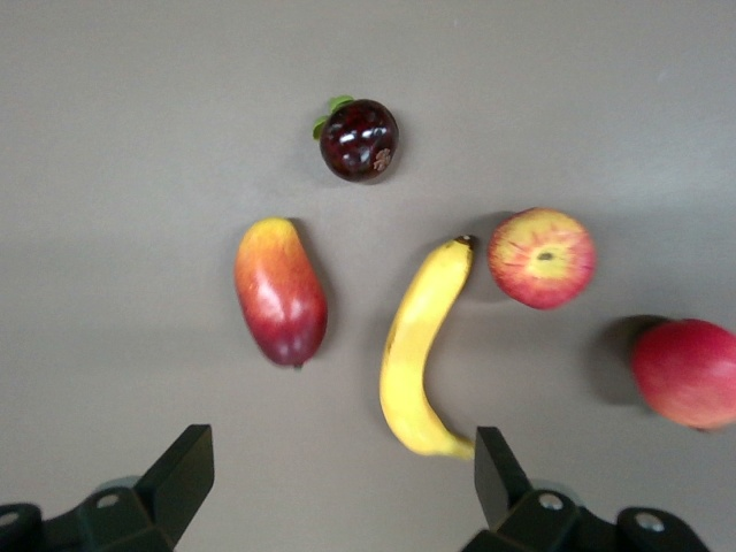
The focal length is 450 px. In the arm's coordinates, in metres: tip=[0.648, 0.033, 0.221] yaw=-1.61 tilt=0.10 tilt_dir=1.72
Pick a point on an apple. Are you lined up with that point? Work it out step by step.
Apple: at (541, 247)
Going straight down, the gripper lands at: (386, 323)
Gap right in the picture ≈ 0.112 m
Gap up in the picture ≈ 0.066 m
Picture right, in the arm's axes = (cos(yaw), sin(yaw)) = (cos(-1.61), sin(-1.61)) = (-0.039, -0.999)
Picture up, in the arm's axes = (-sin(yaw), cos(yaw)) = (0.999, -0.039)
Move = gap right · picture right + gap up · picture up = 0.112 · (-0.039, -0.999) + 0.066 · (0.999, -0.039) = (0.062, -0.114) m
Goal = tip + move = (0.648, 0.033) + (0.062, -0.114) = (0.710, -0.081) m
Distance to move = √(0.062² + (-0.114)²) = 0.130 m
Lined up (within 0.02 m)? 0.130 ≥ 0.02, so no
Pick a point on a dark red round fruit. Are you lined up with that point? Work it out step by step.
Dark red round fruit: at (359, 137)
Going straight down, the gripper lands at: (386, 323)
Gap right in the picture ≈ -0.013 m
Gap up in the picture ≈ 0.148 m
Picture right, in the arm's axes = (cos(yaw), sin(yaw)) = (cos(-1.61), sin(-1.61)) = (-0.039, -0.999)
Picture up, in the arm's axes = (-sin(yaw), cos(yaw)) = (0.999, -0.039)
Move = gap right · picture right + gap up · picture up = -0.013 · (-0.039, -0.999) + 0.148 · (0.999, -0.039) = (0.148, 0.007) m
Goal = tip + move = (0.648, 0.033) + (0.148, 0.007) = (0.796, 0.040) m
Distance to move = √(0.148² + 0.007²) = 0.148 m
Lined up (within 0.02 m)? 0.148 ≥ 0.02, so no
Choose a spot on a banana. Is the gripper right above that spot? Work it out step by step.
Banana: at (438, 282)
Going straight down, the gripper lands at: (386, 323)
Gap right in the picture ≈ 0.044 m
Gap up in the picture ≈ 0.040 m
Picture right, in the arm's axes = (cos(yaw), sin(yaw)) = (cos(-1.61), sin(-1.61)) = (-0.039, -0.999)
Picture up, in the arm's axes = (-sin(yaw), cos(yaw)) = (0.999, -0.039)
Move = gap right · picture right + gap up · picture up = 0.044 · (-0.039, -0.999) + 0.040 · (0.999, -0.039) = (0.038, -0.046) m
Goal = tip + move = (0.648, 0.033) + (0.038, -0.046) = (0.686, -0.013) m
Distance to move = √(0.038² + (-0.046)²) = 0.060 m
Lined up (within 0.02 m)? 0.060 ≥ 0.02, so no
